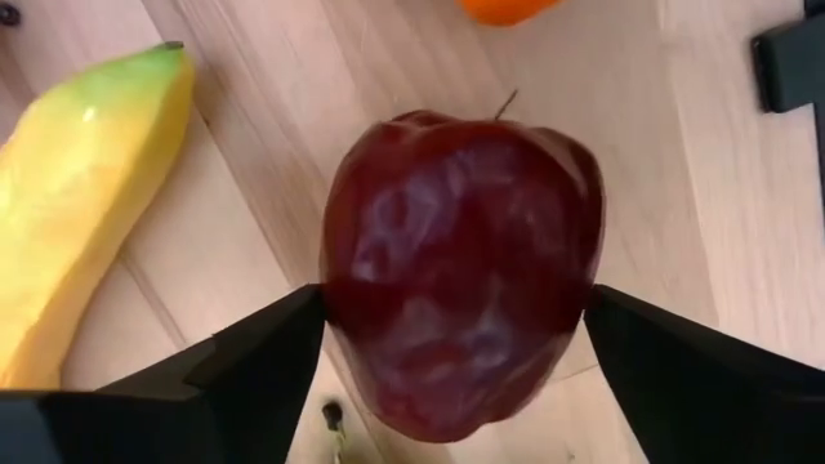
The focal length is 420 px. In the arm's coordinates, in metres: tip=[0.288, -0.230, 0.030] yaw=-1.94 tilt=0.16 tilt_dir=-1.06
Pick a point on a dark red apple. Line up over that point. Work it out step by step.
Dark red apple: at (462, 264)
Spot straight below the gripper: (454, 308)
Error right in the picture ≈ -0.003 m
Error up in the picture ≈ 0.019 m
Picture right, in the arm's axes = (cos(yaw), sin(yaw)) = (cos(-1.94), sin(-1.94)) = (-0.361, -0.933)
Picture up, in the arm's axes = (-sin(yaw), cos(yaw)) = (0.933, -0.361)
Move = error right × picture right + error up × picture up = -0.003 × (-0.361, -0.933) + 0.019 × (0.933, -0.361) = (0.019, -0.004) m
Goal = tip + move = (0.288, -0.230) + (0.019, -0.004) = (0.307, -0.234) m
Distance to move = √(0.019² + (-0.004)²) = 0.019 m
Lined up before the move (within 0.02 m)? 0.019 < 0.02, so yes
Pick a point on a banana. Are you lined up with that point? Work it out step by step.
Banana: at (76, 205)
Spot straight below the gripper: (454, 308)
Error right in the picture ≈ -0.093 m
Error up in the picture ≈ 0.029 m
Picture right, in the arm's axes = (cos(yaw), sin(yaw)) = (cos(-1.94), sin(-1.94)) = (-0.361, -0.933)
Picture up, in the arm's axes = (-sin(yaw), cos(yaw)) = (0.933, -0.361)
Move = error right × picture right + error up × picture up = -0.093 × (-0.361, -0.933) + 0.029 × (0.933, -0.361) = (0.061, 0.076) m
Goal = tip + move = (0.288, -0.230) + (0.061, 0.076) = (0.349, -0.154) m
Distance to move = √(0.061² + 0.076²) = 0.097 m
Lined up (within 0.02 m)? 0.097 ≥ 0.02, so no
